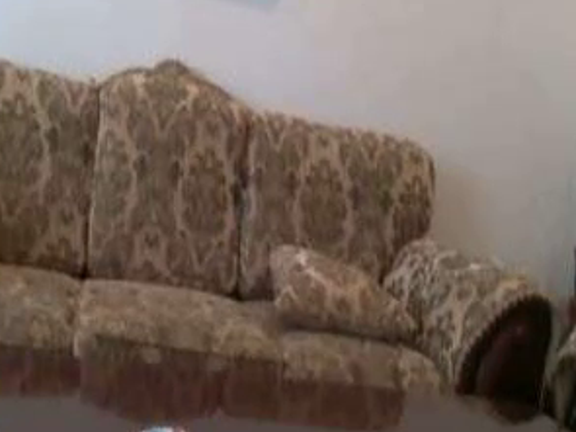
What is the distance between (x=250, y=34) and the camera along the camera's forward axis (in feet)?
7.955

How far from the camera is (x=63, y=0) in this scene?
2.229 metres

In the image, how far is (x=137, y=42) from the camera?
2.312 meters

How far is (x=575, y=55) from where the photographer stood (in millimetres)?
2769

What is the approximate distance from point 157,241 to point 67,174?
0.324m

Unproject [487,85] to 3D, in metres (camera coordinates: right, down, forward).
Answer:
(0.790, -0.390, 2.682)

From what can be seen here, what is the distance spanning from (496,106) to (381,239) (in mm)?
792

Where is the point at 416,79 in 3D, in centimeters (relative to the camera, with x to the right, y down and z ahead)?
(49.8, -40.1, 260.5)

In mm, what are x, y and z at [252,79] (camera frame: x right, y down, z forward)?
(-140, -385, 2434)

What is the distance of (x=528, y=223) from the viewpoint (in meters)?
2.748

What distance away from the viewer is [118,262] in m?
1.949

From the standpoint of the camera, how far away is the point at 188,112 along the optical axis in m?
2.117

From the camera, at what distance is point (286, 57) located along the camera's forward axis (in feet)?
8.090

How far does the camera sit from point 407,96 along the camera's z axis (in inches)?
102.22
